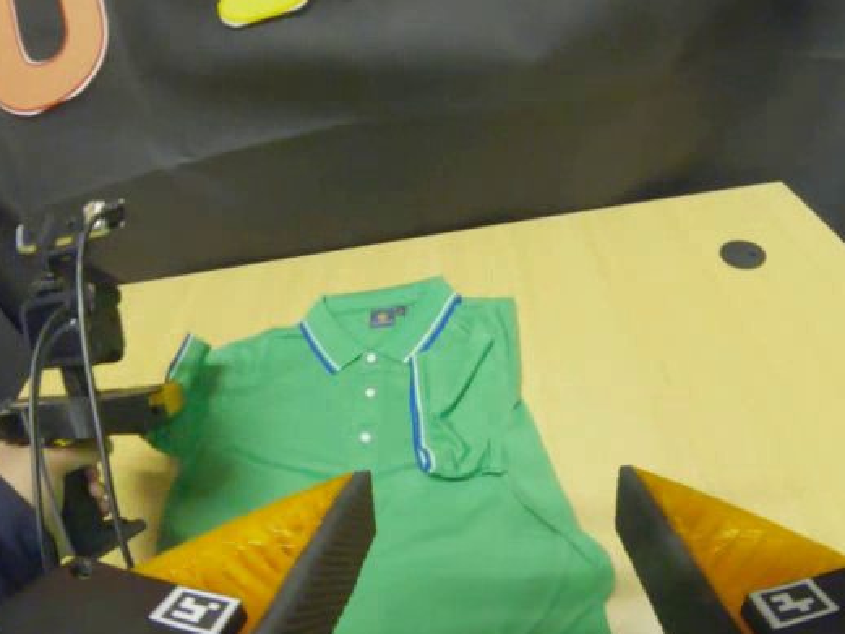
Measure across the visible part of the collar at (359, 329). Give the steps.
True size ≈ 16.0 cm
Endpoints: (308, 338), (451, 314)
Apparent size = √((451 − 308)² + (338 − 314)²) = 145 px
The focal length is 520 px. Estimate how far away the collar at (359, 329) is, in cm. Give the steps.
Depth = focal length × true size / apparent size = 520 × 16.0 / 145 = 57.4 cm
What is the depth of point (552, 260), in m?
0.606
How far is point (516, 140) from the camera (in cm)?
60.9
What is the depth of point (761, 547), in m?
0.088
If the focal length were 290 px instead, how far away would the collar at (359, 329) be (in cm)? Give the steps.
Depth = focal length × true size / apparent size = 290 × 16.0 / 145 = 32.0 cm
